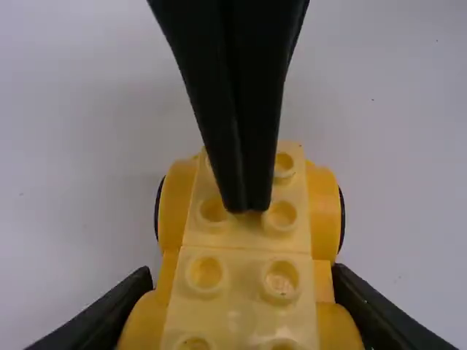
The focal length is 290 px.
- Verify: TCP axis passes within 20 millimetres of the curved yellow block at (323, 187).
- no
- Robot, how far forward along the tool axis is the curved yellow block at (323, 187) from your fingertips?
- 9 millimetres along the approach axis.
